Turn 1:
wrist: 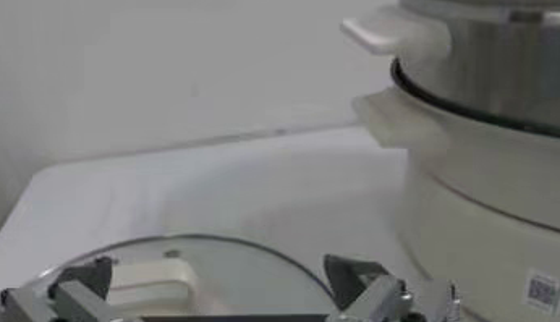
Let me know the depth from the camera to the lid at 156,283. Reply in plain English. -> 33.2 centimetres from the camera.
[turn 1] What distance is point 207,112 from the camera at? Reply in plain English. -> Maybe 69.2 centimetres.
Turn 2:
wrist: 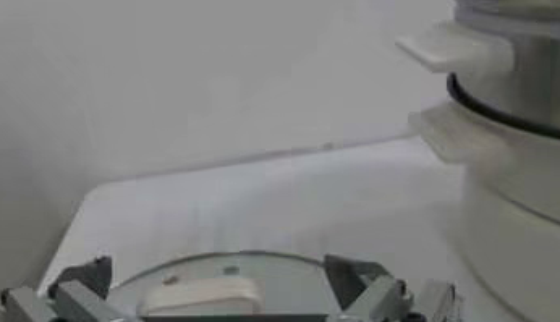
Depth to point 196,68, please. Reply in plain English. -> Close to 67.2 centimetres.
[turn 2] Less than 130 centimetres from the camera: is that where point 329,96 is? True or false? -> True
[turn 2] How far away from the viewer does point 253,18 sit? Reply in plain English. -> Point 253,18 sits about 65.2 centimetres away.
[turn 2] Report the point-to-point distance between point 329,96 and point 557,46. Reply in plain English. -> The distance is about 41.1 centimetres.
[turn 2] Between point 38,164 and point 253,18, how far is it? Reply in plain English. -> I'd say 35.7 centimetres.
